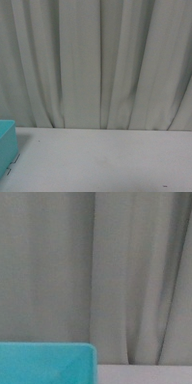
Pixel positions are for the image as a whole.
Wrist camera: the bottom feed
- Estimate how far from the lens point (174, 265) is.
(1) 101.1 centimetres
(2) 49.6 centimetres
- 2
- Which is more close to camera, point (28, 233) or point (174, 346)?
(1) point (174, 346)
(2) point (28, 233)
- 2
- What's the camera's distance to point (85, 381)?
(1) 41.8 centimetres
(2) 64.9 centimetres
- 1
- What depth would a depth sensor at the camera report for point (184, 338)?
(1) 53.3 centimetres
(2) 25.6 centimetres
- 1
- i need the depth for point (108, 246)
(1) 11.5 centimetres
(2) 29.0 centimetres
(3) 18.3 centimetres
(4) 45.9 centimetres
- 4
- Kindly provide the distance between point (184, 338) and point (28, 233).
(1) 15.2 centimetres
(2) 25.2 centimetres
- 2
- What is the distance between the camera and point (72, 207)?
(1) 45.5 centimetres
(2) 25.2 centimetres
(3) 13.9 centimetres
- 1
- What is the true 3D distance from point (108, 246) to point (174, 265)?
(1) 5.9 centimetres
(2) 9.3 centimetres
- 2
